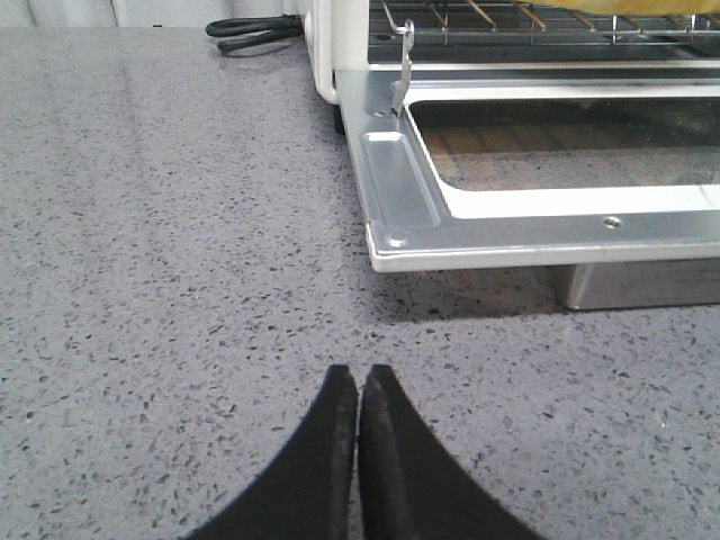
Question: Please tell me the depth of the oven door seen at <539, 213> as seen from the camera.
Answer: about 7.6 inches

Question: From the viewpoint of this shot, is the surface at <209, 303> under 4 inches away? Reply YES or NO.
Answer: NO

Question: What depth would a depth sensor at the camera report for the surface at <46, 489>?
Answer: about 5.7 inches

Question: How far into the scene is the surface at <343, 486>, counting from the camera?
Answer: about 2.8 inches

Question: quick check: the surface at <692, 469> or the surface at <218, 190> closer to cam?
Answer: the surface at <692, 469>

